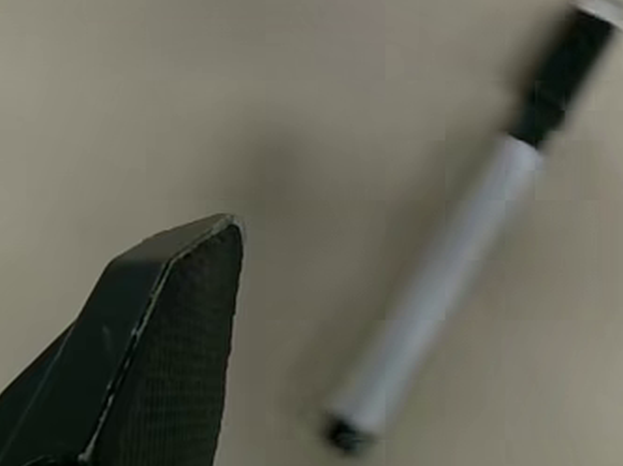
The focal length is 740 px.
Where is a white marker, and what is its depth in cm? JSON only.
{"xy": [451, 266], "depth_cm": 14.4}
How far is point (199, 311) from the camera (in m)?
0.08
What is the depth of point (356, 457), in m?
0.13
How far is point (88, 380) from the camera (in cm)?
6.3
